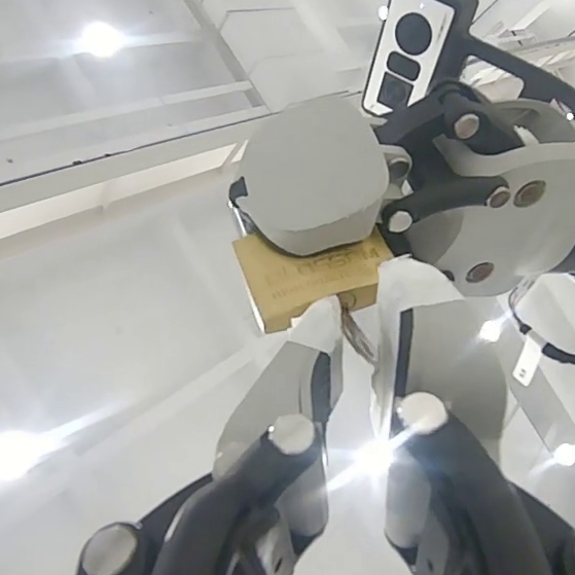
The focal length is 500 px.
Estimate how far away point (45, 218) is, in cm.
294.0
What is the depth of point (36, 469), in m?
2.639
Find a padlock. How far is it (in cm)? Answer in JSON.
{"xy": [307, 279], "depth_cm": 14.1}
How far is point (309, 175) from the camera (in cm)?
14.6
